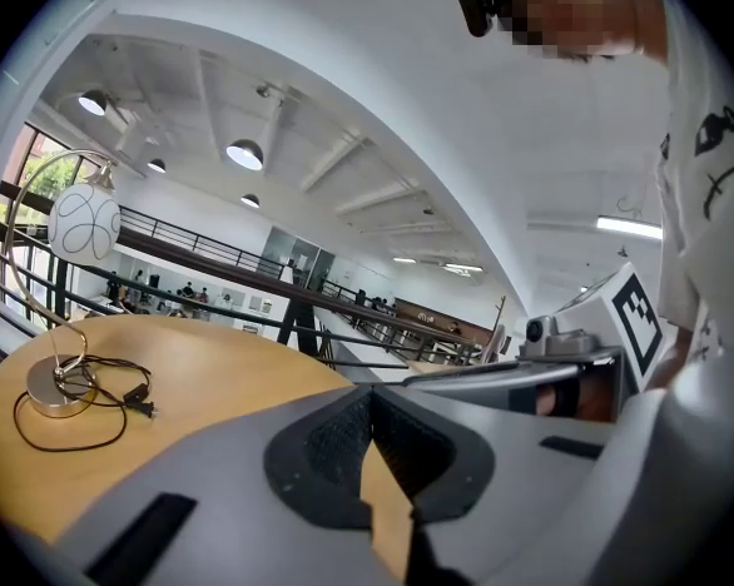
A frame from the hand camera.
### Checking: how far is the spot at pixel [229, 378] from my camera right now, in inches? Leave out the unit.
16.7

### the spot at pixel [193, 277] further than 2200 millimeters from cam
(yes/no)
Yes.

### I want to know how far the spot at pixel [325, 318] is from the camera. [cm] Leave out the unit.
563.6

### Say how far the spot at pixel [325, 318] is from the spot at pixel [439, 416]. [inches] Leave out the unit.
227.0

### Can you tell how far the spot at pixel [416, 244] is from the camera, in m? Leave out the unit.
6.028

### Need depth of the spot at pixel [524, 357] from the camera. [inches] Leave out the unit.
5.1

